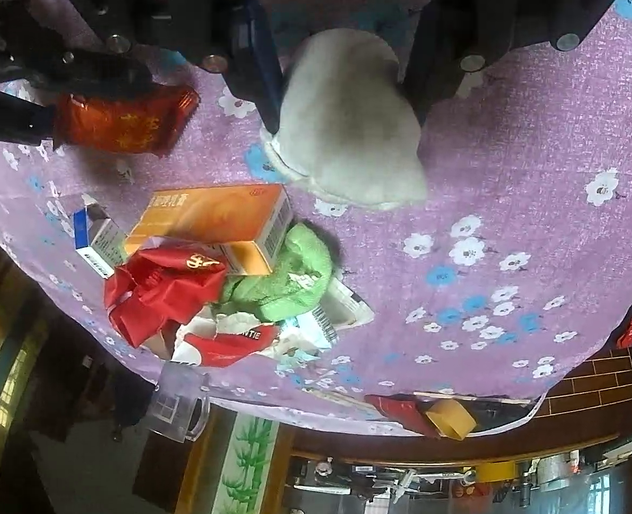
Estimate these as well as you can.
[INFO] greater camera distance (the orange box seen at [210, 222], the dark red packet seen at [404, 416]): dark red packet
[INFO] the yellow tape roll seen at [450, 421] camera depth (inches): 15.6
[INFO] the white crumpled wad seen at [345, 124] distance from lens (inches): 3.6
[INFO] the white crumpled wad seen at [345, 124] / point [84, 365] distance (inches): 136.5
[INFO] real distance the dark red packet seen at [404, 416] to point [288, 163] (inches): 18.2
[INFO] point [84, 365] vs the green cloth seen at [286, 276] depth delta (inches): 90.2
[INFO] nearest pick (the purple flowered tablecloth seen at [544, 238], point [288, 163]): point [288, 163]
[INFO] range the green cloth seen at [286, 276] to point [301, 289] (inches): 0.5
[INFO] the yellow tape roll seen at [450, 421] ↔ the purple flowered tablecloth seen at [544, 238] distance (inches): 13.2
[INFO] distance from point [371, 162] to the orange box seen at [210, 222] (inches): 4.2
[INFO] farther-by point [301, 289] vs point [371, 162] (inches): 4.1
